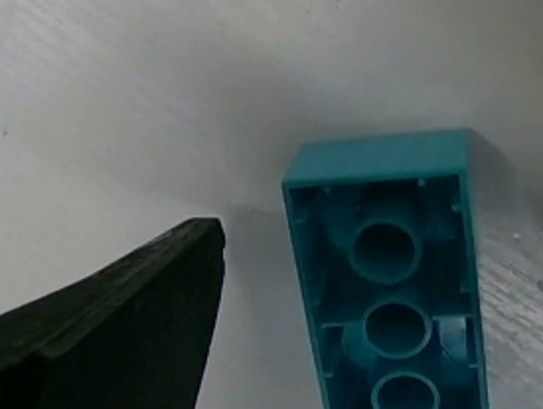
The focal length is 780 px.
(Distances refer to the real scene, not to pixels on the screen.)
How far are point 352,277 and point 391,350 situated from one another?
0.050ft

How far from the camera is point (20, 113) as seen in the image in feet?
0.54

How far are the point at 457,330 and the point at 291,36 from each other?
6.5 cm

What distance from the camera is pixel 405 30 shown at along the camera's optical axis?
142 mm

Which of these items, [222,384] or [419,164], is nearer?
[419,164]

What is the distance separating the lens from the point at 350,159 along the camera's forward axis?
0.459 feet

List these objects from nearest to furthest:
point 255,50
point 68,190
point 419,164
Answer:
point 419,164 < point 255,50 < point 68,190

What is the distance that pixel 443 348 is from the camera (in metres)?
0.15

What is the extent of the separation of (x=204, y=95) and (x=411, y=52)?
0.04 m

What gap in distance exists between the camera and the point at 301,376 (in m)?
0.18

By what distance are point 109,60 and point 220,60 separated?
2.2 cm

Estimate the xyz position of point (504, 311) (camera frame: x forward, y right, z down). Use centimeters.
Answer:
(16.2, 5.0, 2.3)

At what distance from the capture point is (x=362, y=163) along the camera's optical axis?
0.14 m

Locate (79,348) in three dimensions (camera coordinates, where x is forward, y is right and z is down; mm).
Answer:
(95, -21, 16)

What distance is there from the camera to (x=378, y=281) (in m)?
0.14

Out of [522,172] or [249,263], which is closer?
[522,172]

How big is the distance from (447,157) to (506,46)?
26 mm

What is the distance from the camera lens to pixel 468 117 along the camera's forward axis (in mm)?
146

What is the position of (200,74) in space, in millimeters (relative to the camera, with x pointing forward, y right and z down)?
(154, -13, -25)

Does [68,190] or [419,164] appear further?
[68,190]

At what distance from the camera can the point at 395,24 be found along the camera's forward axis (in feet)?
0.47

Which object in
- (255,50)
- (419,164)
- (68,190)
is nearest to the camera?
(419,164)

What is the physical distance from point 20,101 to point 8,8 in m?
0.02
